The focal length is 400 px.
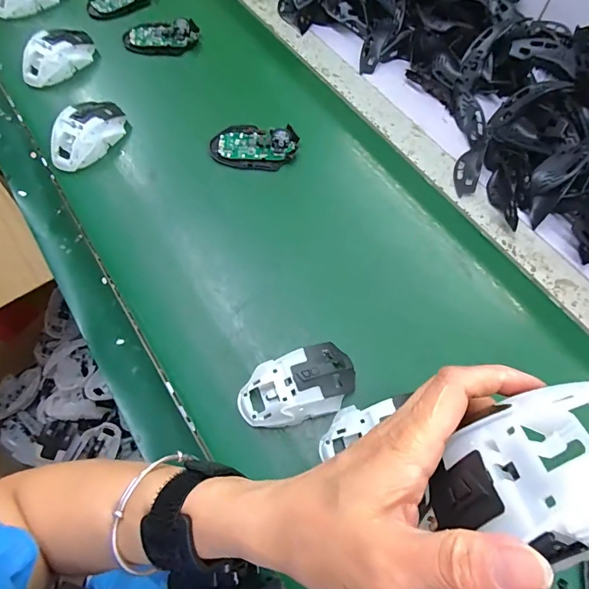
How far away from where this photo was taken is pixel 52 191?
518 millimetres

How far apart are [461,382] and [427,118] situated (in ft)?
1.67

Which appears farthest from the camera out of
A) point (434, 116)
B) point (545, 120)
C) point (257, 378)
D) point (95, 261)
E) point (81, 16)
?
point (81, 16)

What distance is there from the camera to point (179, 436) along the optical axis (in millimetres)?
391

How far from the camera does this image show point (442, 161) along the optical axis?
542 mm

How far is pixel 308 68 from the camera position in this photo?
0.61m

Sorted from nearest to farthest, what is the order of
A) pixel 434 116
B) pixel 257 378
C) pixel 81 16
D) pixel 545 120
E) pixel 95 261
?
1. pixel 257 378
2. pixel 95 261
3. pixel 545 120
4. pixel 434 116
5. pixel 81 16

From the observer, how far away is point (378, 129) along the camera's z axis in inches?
22.27

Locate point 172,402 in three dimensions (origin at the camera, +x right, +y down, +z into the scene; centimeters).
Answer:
(-12.4, 10.9, 40.7)

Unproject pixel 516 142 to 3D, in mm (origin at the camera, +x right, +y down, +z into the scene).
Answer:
(295, -201, 530)

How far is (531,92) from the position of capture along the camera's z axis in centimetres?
51.9

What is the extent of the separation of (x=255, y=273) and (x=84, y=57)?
0.46 metres

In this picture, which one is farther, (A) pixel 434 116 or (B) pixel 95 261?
(A) pixel 434 116

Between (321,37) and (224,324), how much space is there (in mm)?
514

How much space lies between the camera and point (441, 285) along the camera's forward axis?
456mm

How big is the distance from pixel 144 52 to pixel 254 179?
0.30m

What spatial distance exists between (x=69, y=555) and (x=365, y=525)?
18.8 cm

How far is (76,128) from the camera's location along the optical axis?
0.52 meters

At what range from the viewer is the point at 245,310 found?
17.64 inches

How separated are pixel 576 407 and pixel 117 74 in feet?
2.34

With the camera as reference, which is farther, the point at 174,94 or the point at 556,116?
the point at 174,94

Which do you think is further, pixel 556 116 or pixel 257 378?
pixel 556 116

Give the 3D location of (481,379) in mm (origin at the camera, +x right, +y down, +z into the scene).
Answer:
(84, 38, 180)
